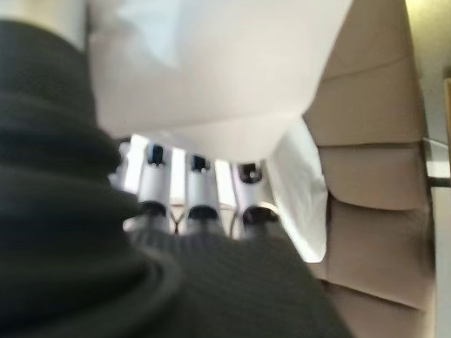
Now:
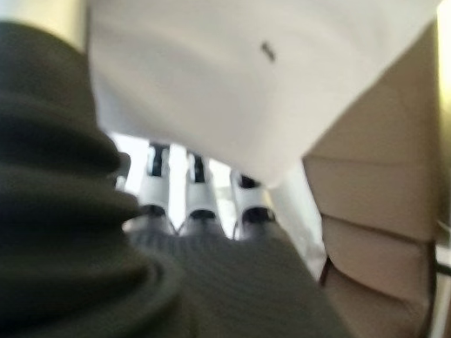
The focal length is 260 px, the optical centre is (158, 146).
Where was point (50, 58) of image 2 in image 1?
on the gripper
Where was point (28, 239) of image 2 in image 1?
on the gripper
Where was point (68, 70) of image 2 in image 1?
on the gripper
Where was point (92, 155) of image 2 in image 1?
on the gripper
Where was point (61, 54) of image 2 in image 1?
on the gripper
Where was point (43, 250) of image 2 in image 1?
on the gripper
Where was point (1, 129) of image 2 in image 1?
on the gripper
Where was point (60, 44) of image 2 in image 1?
on the gripper
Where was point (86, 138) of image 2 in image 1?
on the gripper
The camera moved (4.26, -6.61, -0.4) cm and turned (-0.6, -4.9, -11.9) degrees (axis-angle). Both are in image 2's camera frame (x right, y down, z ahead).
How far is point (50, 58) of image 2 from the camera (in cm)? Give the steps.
In image 1: it moves with the camera, so can't triangulate
Estimated depth ≈ 6.2 cm
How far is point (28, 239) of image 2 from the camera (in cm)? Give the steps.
In image 1: it moves with the camera, so can't triangulate
Estimated depth ≈ 4.7 cm
